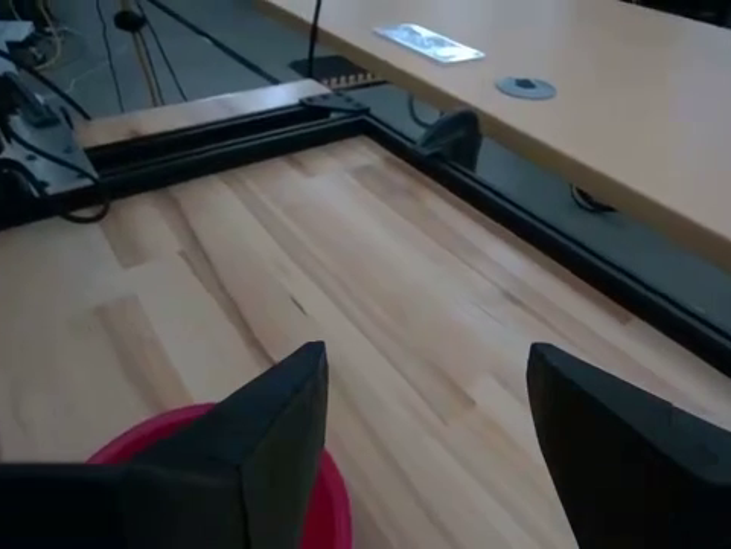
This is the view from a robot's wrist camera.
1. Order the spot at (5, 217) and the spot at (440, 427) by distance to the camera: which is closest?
Of the spot at (5, 217) and the spot at (440, 427), the shallower in depth is the spot at (440, 427).
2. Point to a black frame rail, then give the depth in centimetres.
(544, 229), 42 cm
